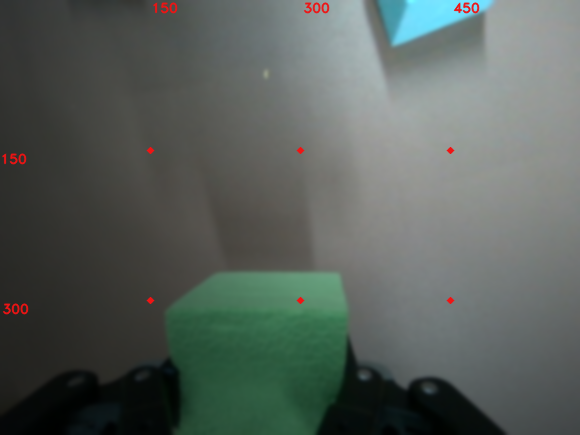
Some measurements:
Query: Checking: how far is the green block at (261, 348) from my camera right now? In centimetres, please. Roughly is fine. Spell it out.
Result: Twelve centimetres
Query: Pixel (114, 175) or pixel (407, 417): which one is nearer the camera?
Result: Pixel (407, 417)
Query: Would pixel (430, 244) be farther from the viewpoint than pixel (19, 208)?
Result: No
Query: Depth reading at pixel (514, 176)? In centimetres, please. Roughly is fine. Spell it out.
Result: Twenty-three centimetres
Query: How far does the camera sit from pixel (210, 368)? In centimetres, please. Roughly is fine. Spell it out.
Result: Twelve centimetres
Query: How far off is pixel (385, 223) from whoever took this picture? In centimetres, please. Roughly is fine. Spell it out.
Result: Twenty-four centimetres
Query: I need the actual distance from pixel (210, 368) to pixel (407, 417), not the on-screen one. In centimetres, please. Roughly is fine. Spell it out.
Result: Six centimetres
